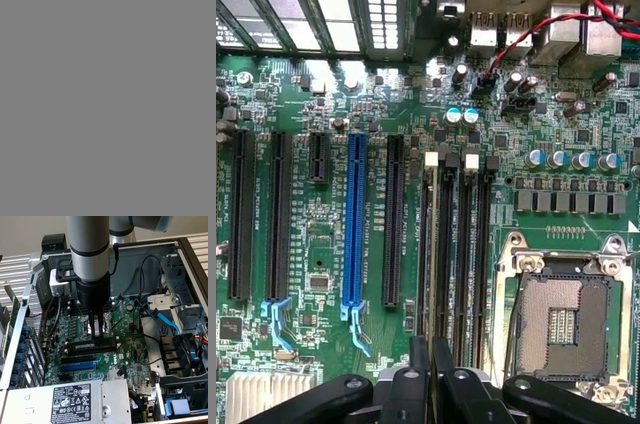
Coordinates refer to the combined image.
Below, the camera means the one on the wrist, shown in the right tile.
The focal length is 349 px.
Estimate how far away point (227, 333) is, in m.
0.190
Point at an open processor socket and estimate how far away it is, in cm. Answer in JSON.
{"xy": [559, 322], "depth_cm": 19.1}
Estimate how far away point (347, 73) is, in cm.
19.2
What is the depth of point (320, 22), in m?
0.156
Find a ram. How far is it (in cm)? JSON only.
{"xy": [431, 248], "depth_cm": 19.0}
